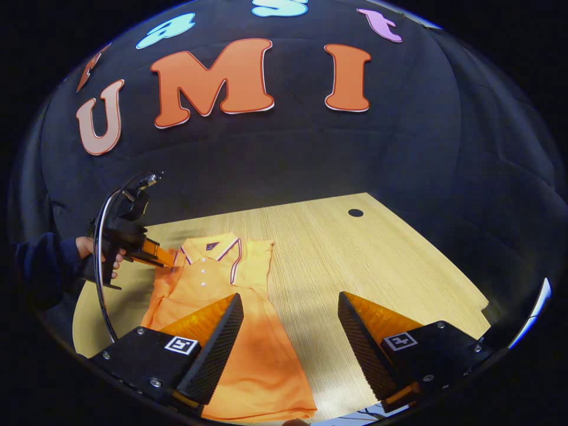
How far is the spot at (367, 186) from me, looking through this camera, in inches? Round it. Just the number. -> 27
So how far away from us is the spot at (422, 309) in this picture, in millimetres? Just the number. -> 251
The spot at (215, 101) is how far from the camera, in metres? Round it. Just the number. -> 0.40
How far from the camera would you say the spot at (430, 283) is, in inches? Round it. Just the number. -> 12
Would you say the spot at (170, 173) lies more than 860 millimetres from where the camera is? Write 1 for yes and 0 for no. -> 0
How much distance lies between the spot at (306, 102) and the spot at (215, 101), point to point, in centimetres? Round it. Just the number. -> 25
